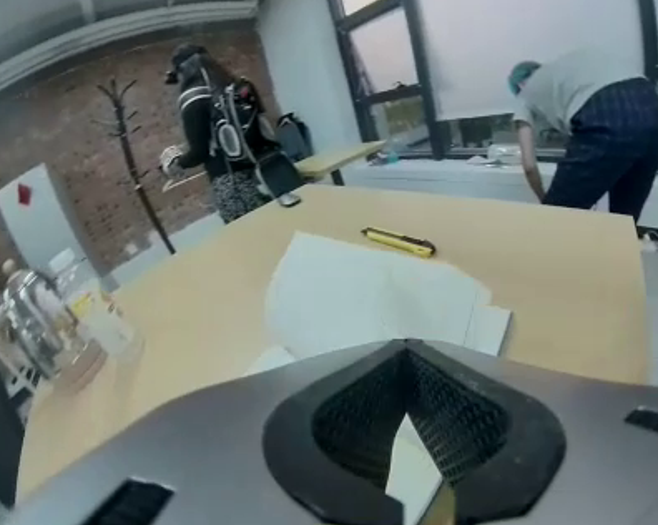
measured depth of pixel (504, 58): 112.7 centimetres
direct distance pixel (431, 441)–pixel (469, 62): 225.4 centimetres
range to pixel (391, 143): 247.5 centimetres
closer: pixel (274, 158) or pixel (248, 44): pixel (274, 158)
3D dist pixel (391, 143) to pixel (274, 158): 176.6 centimetres
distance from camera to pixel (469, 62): 133.8 centimetres
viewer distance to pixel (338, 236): 51.4 centimetres
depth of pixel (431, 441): 8.7 centimetres
